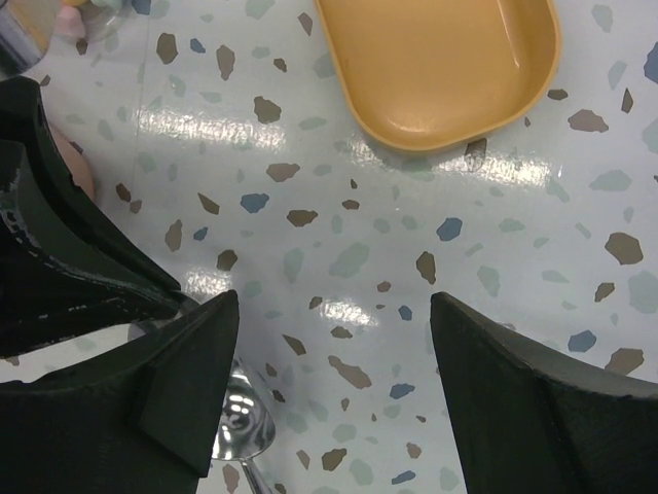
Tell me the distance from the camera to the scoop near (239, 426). 24.6cm.
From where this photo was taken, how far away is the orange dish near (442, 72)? 22.9cm.
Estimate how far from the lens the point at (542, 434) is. 6.9cm.
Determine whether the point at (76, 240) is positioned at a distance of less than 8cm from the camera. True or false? False.
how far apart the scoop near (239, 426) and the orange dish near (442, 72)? 24.1cm.
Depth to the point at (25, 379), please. 29.5cm.
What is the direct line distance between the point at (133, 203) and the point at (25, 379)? 16.0cm.
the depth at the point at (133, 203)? 26.9cm.
